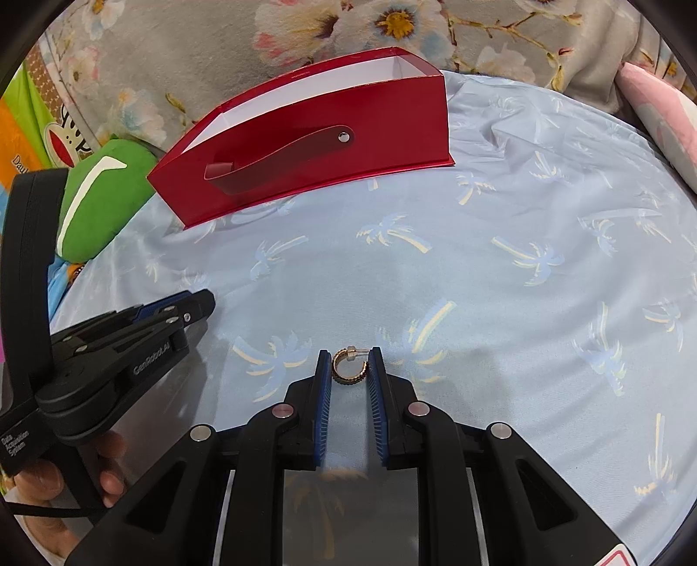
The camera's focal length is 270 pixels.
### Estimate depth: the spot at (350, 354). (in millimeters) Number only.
133

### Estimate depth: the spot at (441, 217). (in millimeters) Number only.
185

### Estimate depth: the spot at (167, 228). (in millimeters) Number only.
316

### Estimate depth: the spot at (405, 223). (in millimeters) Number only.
189

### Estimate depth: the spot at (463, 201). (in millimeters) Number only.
192

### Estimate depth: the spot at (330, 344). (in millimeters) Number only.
140

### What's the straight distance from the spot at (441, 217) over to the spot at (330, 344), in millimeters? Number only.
121

